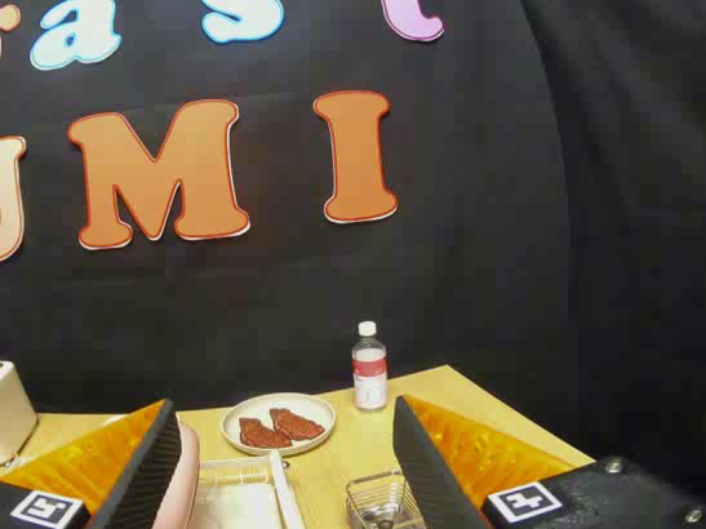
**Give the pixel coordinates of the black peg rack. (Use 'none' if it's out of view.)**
none

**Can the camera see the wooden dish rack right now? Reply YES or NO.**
NO

